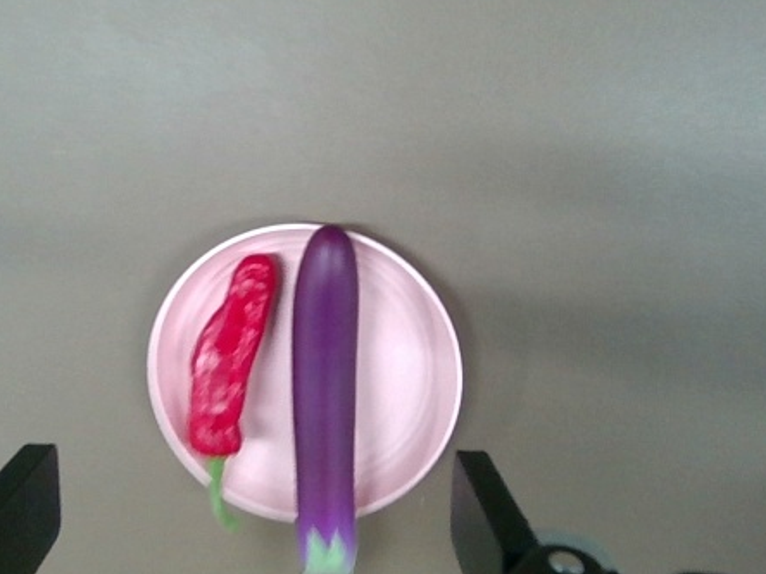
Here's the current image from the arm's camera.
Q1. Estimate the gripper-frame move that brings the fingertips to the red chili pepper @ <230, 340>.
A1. Left by 0.033 meters, then down by 0.024 meters, then forward by 0.250 meters

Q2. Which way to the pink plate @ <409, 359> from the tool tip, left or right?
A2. Right

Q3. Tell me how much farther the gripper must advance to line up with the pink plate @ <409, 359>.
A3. 0.257 meters

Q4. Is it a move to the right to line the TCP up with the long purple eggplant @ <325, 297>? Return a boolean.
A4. True

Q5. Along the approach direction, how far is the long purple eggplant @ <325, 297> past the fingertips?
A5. 0.222 meters

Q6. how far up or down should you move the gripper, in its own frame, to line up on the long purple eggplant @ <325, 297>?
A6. Up by 0.008 meters

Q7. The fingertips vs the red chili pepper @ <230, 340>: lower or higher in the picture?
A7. Lower

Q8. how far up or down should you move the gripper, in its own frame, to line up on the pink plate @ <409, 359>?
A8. Down by 0.038 meters

